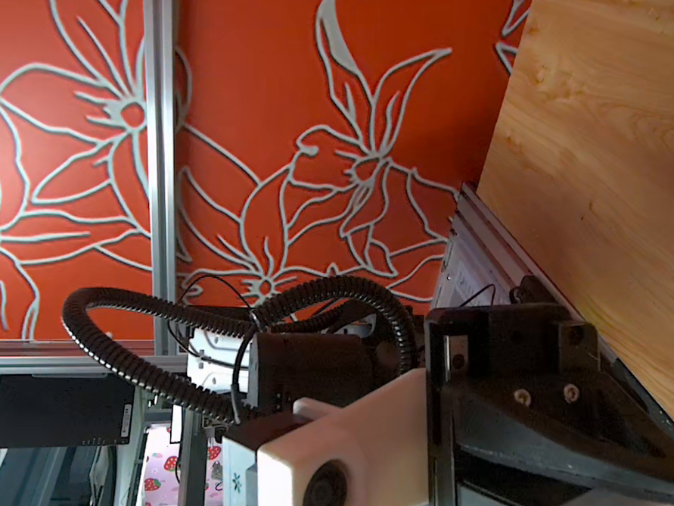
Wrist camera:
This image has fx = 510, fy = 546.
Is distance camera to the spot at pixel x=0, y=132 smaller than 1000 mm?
yes

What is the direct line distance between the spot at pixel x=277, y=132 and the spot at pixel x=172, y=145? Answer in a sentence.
Between the spot at pixel x=277, y=132 and the spot at pixel x=172, y=145, the distance is 131 mm.

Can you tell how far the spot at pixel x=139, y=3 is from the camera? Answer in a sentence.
The spot at pixel x=139, y=3 appears at a camera distance of 570 mm.

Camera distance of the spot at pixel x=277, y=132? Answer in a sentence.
The distance between the lens and the spot at pixel x=277, y=132 is 665 mm.

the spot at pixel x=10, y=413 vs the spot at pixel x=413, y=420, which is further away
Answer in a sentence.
Of the spot at pixel x=10, y=413 and the spot at pixel x=413, y=420, the camera is farther from the spot at pixel x=10, y=413.

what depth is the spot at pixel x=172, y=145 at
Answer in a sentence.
The spot at pixel x=172, y=145 appears at a camera distance of 634 mm.

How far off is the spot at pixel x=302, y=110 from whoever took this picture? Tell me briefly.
The depth of the spot at pixel x=302, y=110 is 657 mm.

